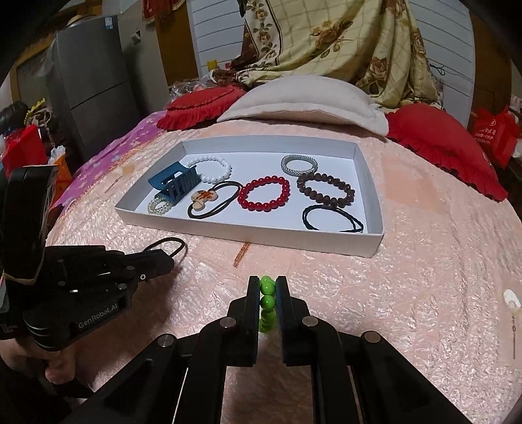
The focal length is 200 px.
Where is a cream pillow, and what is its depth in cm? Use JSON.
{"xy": [296, 98], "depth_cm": 38.7}
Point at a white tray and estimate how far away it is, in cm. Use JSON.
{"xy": [254, 156], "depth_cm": 33.2}
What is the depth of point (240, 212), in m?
0.24
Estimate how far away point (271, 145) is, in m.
0.33
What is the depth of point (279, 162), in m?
0.31
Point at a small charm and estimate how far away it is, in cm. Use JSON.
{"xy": [200, 198], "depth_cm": 25.6}
